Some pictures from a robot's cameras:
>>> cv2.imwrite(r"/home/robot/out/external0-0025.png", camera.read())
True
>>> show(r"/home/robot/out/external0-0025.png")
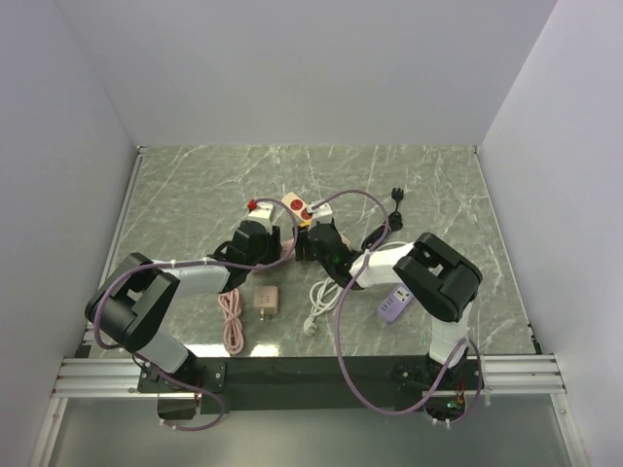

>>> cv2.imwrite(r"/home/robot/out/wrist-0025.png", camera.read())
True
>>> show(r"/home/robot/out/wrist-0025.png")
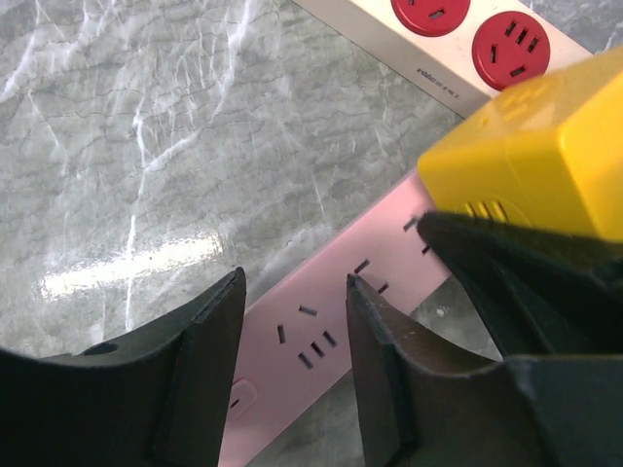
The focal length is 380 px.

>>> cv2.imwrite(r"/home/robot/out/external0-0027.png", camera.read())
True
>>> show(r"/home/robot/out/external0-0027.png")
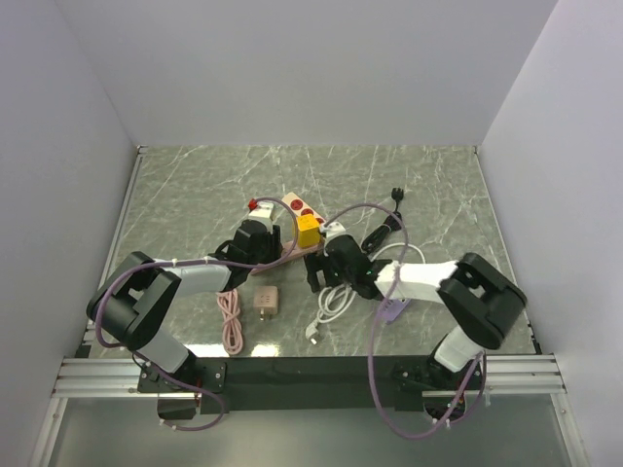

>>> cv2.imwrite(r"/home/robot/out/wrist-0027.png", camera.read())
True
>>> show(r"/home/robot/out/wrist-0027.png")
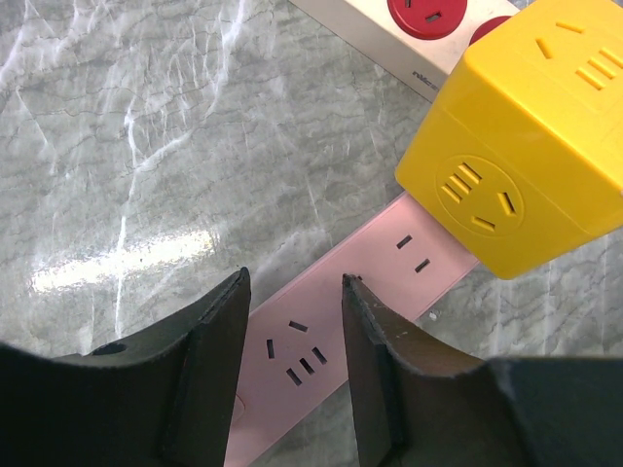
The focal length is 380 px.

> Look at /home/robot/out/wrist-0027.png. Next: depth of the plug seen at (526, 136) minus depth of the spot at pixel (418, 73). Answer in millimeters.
Approx. -88 mm.
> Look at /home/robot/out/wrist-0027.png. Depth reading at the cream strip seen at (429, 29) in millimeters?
Approx. 166 mm.
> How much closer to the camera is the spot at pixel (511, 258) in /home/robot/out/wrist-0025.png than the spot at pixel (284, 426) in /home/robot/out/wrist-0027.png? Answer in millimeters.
33 mm.
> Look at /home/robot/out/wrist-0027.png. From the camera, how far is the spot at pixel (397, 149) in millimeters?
Approx. 193 mm.
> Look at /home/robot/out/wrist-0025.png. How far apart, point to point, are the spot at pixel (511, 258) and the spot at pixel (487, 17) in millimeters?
Approx. 124 mm.
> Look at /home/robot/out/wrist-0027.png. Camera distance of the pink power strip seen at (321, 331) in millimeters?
Approx. 152 mm.
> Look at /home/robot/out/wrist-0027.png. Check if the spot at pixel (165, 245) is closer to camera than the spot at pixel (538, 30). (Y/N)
N.
